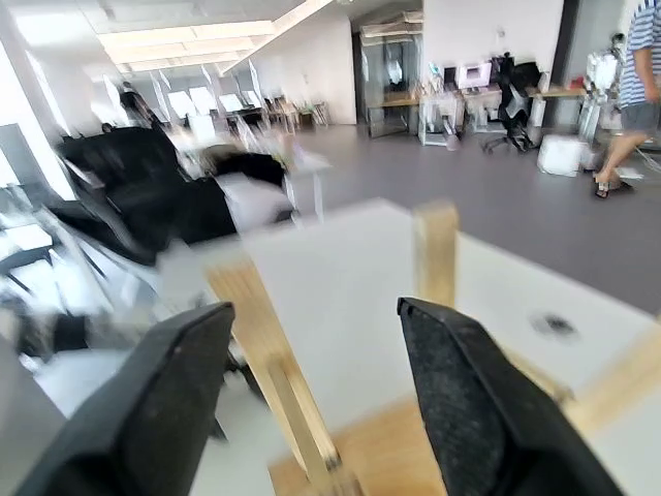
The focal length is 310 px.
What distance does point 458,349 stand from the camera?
0.217ft

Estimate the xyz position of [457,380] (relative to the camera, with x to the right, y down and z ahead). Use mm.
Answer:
(28, 22, 66)

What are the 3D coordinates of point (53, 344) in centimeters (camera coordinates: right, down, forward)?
(-34.0, 8.7, 39.0)

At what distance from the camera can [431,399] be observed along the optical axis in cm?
7.8

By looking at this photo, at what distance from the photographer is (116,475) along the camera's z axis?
2.02 inches

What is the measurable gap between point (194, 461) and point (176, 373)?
2.4 cm

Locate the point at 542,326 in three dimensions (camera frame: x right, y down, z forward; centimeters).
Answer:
(31.1, 7.3, 44.9)

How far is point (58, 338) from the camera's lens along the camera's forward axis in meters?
0.394

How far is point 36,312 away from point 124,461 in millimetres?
476

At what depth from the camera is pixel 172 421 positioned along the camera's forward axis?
64mm

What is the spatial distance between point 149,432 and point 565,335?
0.519 metres

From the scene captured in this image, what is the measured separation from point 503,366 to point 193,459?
0.231 feet

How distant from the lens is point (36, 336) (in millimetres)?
376

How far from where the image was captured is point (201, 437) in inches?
3.00

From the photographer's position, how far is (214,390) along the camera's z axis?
0.277 ft

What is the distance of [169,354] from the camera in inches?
2.56
